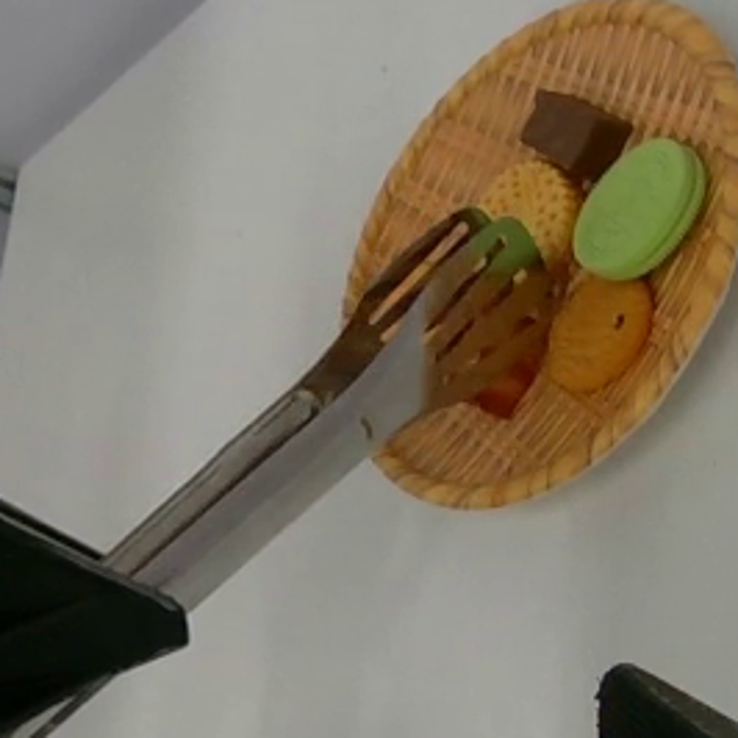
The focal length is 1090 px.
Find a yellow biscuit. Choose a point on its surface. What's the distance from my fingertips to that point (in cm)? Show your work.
Where the fingertips would meet: pixel (263, 681), depth ~ 14.9 cm
Yellow biscuit: pixel (603, 323), depth ~ 33.5 cm
Ahead = object depth - fingertip depth = 33.5 - 14.9 = 18.6 cm
Right of the fingertips ~ 10.0 cm
Down from the fingertips ~ -8.5 cm
Total distance = sqrt(ahead**2 + right**2 + down**2) = sqrt(18.6**2 + 10.0**2 + (-8.5)**2) = 22.8 cm
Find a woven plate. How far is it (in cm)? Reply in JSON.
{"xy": [633, 54], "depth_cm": 35.1}
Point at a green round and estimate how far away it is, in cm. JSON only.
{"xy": [639, 212], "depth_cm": 32.4}
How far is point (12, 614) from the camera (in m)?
0.279
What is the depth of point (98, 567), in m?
0.291
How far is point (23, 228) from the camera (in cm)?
88.4
